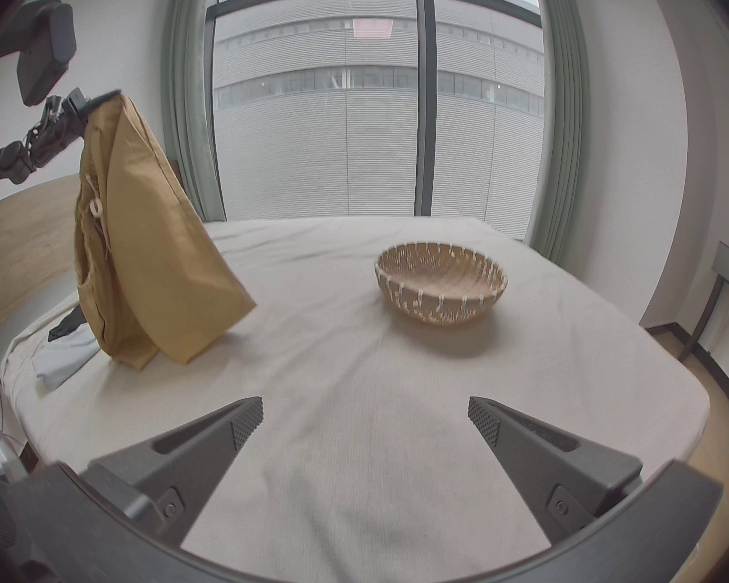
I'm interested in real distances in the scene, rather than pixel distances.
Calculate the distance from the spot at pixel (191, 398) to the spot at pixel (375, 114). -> Roughly 1.596 m
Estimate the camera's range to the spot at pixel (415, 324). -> Roughly 0.403 m
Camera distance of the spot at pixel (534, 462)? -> Roughly 0.048 m
